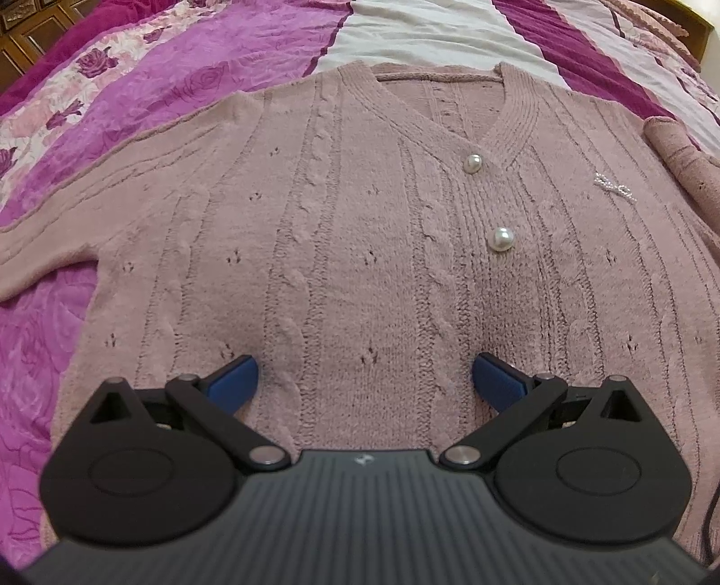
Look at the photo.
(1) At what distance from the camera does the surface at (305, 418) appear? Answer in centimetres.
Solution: 12.7 centimetres
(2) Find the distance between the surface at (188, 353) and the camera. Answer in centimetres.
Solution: 14.3 centimetres
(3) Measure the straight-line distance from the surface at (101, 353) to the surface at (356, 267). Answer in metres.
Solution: 0.151 metres
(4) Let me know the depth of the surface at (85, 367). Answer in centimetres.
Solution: 13.0 centimetres
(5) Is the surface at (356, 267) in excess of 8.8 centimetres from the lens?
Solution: yes
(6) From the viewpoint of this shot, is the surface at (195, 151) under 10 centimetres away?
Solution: no
